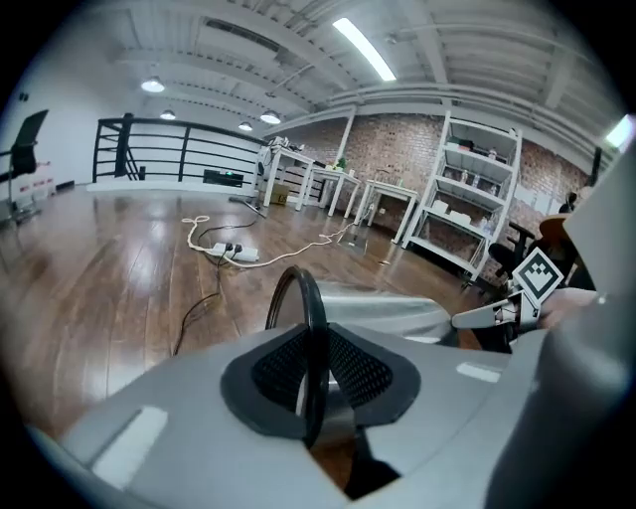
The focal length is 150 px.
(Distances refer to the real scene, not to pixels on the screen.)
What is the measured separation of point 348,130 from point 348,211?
193.9 cm

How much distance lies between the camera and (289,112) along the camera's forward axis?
4.160 meters

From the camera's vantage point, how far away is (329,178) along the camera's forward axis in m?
2.562

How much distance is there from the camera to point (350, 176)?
7.668 feet

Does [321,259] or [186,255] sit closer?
[186,255]

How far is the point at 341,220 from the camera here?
8.022ft

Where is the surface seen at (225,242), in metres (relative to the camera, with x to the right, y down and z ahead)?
(-0.487, -0.050, 0.719)

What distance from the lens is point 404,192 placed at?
1.788 m

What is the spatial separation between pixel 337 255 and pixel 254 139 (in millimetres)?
2395

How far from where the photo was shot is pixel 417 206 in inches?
83.57

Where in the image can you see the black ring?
[310,319]

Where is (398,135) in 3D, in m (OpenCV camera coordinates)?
(1.505, -2.145, 2.168)

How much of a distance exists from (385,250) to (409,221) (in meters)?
1.315

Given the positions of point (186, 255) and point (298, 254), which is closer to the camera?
point (186, 255)

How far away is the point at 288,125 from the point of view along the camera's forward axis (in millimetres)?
4460

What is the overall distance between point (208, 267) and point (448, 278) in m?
1.878

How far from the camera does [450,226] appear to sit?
181.5 centimetres

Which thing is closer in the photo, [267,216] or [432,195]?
[267,216]
